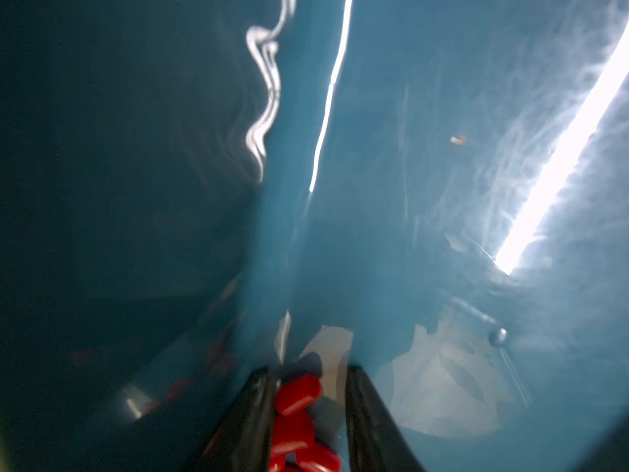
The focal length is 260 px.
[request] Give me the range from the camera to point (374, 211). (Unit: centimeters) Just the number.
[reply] 7.4
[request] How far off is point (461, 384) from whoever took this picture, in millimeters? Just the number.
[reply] 88
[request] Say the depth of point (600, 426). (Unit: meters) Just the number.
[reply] 0.084
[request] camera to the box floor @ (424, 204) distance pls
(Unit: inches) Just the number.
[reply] 2.8
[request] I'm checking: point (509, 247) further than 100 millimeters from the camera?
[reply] no
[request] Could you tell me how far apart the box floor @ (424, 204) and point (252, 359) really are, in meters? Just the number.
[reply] 0.078
